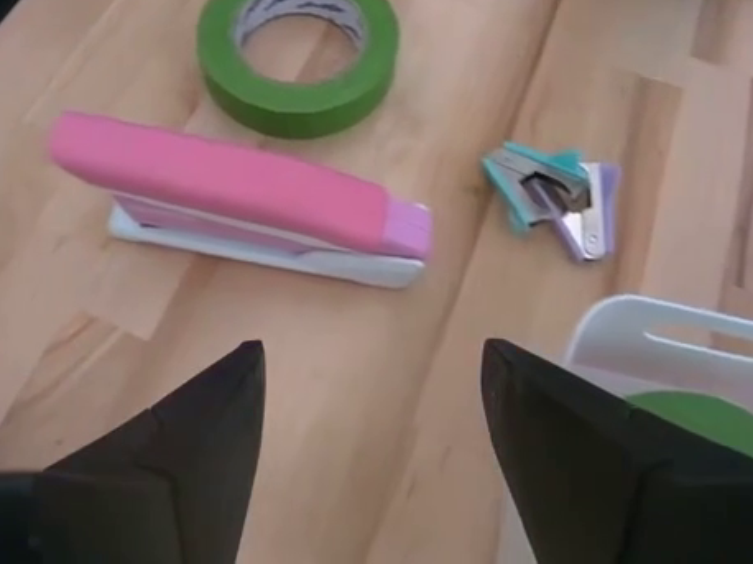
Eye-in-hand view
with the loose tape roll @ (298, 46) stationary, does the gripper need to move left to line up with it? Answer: Yes
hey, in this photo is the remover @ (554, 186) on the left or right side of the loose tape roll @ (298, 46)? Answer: right
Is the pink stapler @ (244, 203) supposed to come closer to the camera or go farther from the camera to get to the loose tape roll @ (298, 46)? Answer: farther
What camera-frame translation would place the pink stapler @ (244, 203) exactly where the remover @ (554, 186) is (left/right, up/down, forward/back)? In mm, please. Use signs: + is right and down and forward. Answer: (160, -17, 60)
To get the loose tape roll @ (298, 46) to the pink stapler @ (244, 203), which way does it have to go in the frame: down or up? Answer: down
